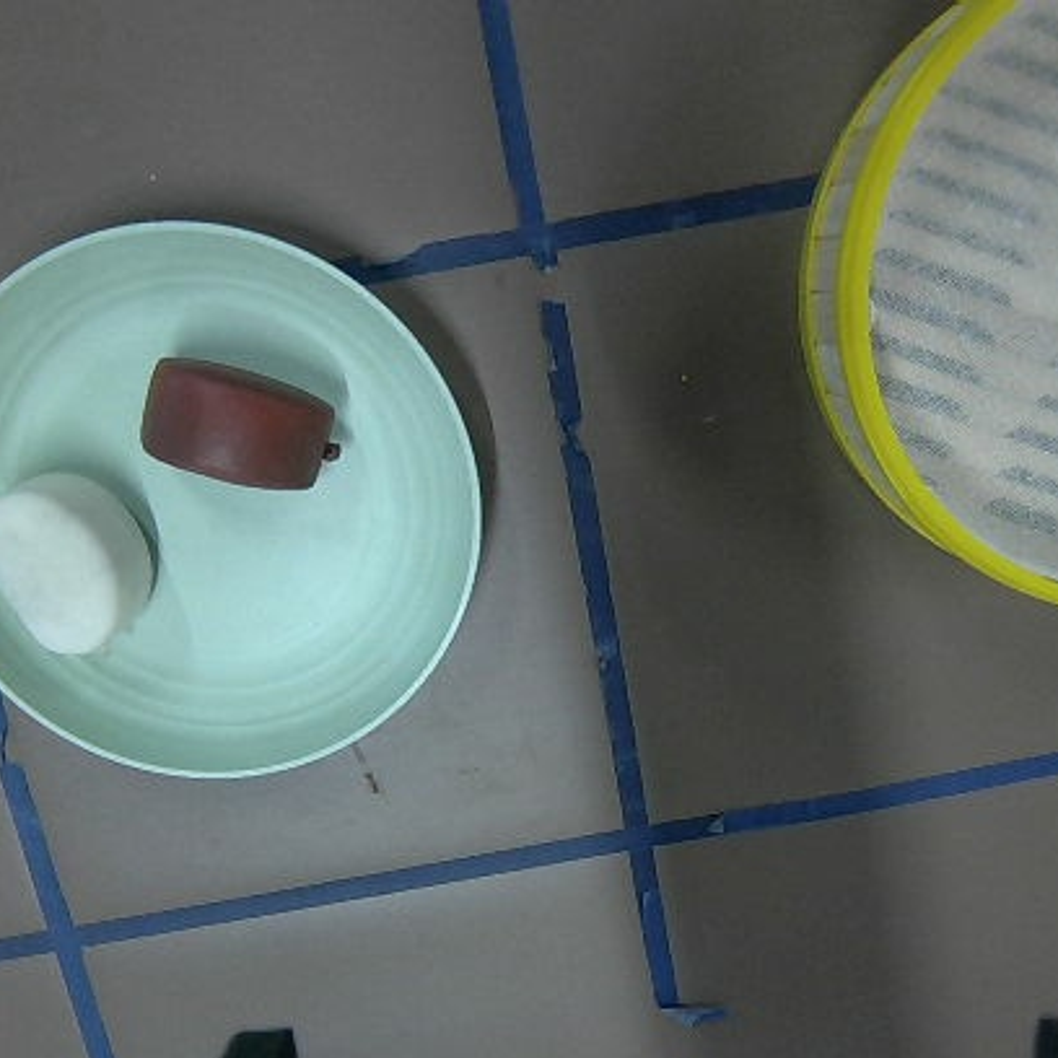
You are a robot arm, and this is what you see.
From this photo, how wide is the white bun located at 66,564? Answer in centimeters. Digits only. 5.2
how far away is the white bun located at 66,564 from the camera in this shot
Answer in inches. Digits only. 16.3
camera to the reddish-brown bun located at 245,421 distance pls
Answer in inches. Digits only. 15.8
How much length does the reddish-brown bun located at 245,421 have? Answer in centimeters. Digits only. 6.7
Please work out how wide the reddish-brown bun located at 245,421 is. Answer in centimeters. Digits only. 3.7
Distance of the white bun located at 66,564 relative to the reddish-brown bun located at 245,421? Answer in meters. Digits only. 0.081
